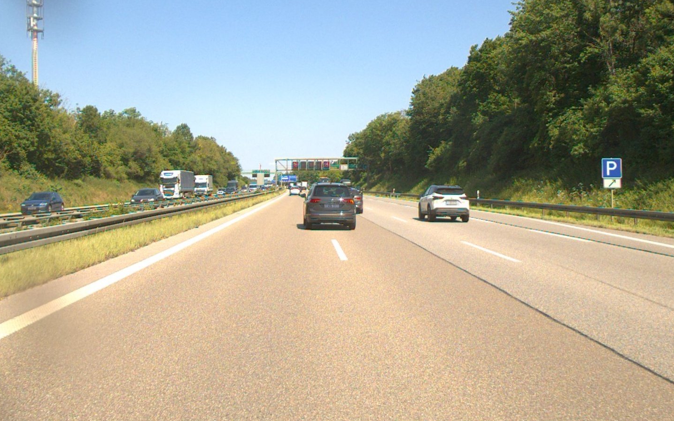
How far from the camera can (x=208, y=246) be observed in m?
18.9

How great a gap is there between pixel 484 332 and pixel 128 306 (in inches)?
169

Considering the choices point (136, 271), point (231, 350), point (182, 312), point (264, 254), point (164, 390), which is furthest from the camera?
point (264, 254)

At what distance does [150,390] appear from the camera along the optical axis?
564 centimetres

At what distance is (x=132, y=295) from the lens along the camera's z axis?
10246 millimetres

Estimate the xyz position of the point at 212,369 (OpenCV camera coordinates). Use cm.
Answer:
(-105, 128, 642)

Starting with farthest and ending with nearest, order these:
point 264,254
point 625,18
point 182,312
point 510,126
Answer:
point 510,126 → point 625,18 → point 264,254 → point 182,312

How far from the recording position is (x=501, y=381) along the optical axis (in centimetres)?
611

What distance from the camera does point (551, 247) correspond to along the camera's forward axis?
1972 centimetres

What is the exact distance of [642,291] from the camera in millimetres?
11543

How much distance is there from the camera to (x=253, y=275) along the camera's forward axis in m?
13.0

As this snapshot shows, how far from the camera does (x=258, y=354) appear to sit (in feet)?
22.8

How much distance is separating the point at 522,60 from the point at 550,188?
12595 millimetres

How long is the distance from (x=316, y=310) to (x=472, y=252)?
9398mm

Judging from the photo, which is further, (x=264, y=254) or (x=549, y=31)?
(x=549, y=31)

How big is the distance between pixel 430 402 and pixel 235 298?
5241mm

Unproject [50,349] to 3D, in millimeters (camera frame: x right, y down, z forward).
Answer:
(-2627, 1214, 6924)

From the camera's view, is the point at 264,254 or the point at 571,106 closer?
the point at 264,254

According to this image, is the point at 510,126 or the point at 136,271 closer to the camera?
the point at 136,271

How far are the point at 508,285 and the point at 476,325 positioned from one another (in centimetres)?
363

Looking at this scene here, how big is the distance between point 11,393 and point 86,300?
14.7 ft

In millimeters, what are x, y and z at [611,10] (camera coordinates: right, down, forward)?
(18251, -12699, 50504)

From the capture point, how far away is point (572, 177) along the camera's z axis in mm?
53436
